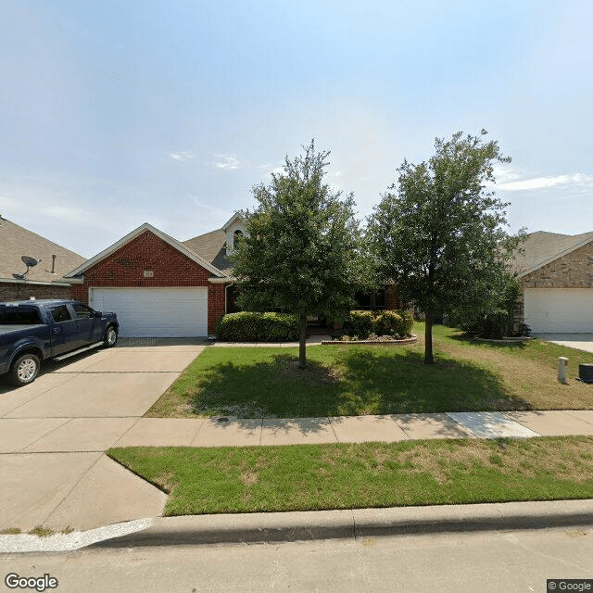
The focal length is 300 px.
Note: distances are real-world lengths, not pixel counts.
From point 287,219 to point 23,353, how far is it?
7316 millimetres

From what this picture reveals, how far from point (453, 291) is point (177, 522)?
26.0ft

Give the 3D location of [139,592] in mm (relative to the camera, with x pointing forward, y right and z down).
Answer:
(2438, -1284, 2420)

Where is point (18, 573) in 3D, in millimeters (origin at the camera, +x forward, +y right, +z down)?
(2617, -2444, 2427)

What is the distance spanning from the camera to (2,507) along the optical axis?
3.30 meters

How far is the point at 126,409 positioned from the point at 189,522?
3.77 metres

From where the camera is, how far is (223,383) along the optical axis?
744cm

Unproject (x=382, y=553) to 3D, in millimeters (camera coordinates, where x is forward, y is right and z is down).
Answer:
(2854, 820, 2460)

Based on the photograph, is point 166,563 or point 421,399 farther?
point 421,399

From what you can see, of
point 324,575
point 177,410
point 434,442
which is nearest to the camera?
point 324,575

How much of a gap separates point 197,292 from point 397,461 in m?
11.2

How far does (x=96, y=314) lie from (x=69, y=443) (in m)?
6.86

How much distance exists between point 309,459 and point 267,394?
2703 millimetres

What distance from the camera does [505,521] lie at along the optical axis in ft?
10.5

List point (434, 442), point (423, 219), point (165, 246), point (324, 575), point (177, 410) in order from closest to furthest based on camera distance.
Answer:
point (324, 575) < point (434, 442) < point (177, 410) < point (423, 219) < point (165, 246)

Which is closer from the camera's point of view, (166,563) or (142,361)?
(166,563)

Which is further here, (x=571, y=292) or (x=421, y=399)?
(x=571, y=292)

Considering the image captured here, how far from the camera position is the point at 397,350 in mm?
10898

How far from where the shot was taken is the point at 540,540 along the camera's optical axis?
303 cm

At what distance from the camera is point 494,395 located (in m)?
6.88

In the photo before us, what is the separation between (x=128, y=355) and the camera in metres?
10.1

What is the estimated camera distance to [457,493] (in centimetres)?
348

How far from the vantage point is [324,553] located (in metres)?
2.86
